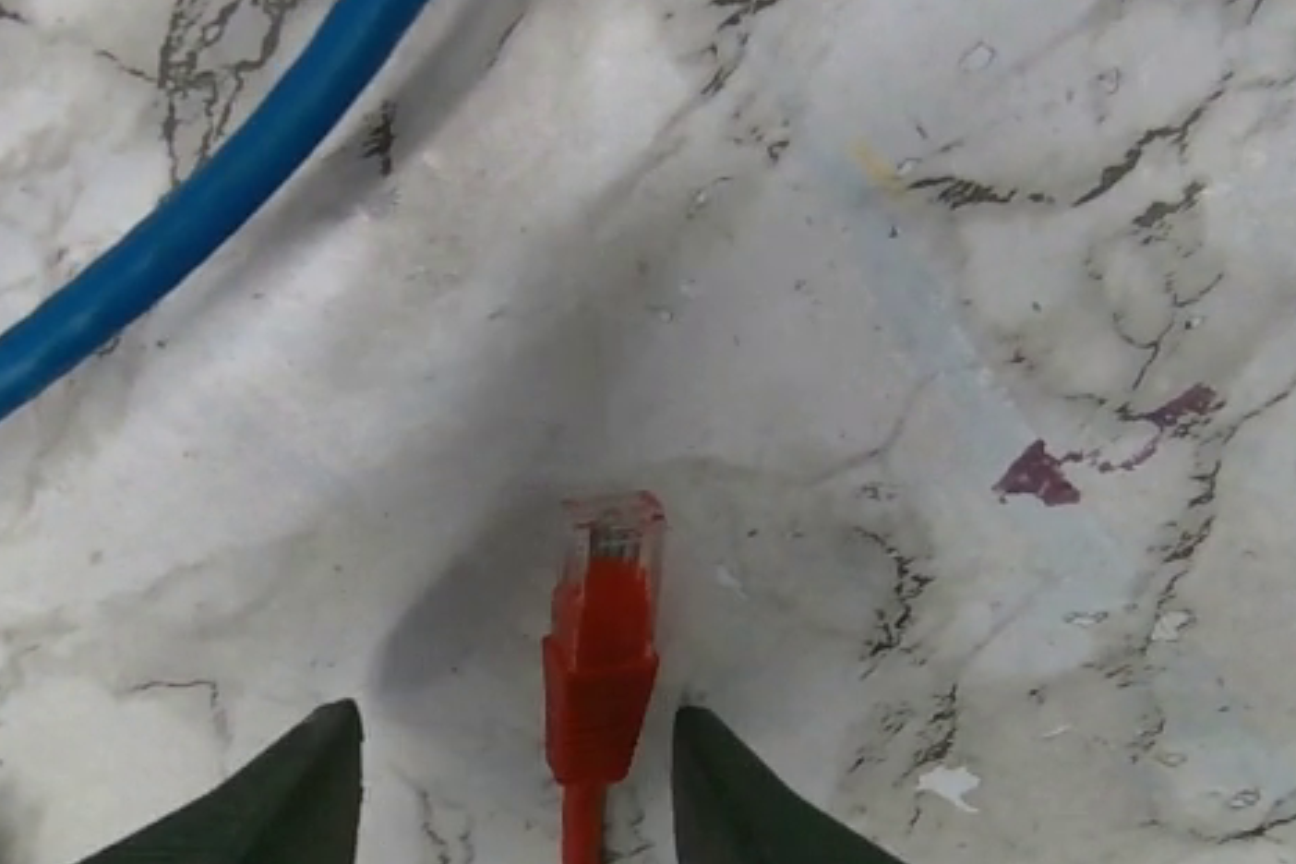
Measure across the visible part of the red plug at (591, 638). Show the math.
Physical span ~ 1.4 cm
Edge pixels: (547, 637), (652, 641)
Span in the image = sqrt((652 - 547)**2 + (641 - 637)**2) = 105 px
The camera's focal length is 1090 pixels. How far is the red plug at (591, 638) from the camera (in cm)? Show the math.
Distance from the camera = focal length * physical span / span in the image = 1090 * 1.4 / 105 = 14.5 cm
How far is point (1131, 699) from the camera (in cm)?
14.0
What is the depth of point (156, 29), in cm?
12.1
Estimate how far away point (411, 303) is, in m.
0.13
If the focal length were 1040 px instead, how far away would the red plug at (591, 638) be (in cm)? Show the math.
Distance from the camera = focal length * physical span / span in the image = 1040 * 1.4 / 105 = 13.9 cm
